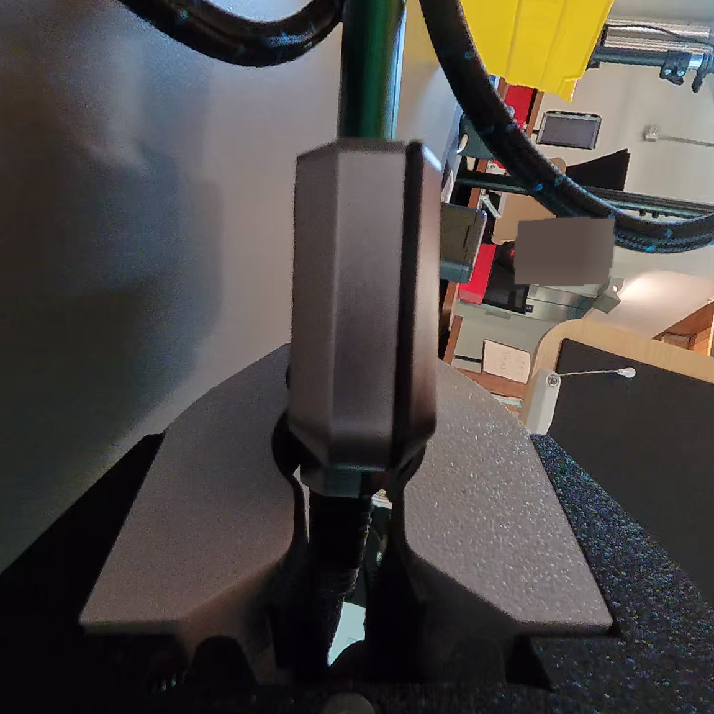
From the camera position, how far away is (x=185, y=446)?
0.091m

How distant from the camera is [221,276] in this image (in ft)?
0.466

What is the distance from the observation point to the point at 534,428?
18.72 inches

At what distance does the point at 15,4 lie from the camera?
70 mm

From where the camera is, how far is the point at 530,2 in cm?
31.3

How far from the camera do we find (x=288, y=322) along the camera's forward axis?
201 millimetres

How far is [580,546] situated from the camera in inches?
2.85

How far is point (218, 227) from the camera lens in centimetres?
13.4

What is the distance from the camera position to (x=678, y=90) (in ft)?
16.907

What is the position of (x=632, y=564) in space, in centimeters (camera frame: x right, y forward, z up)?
(3.9, 7.0, -3.0)
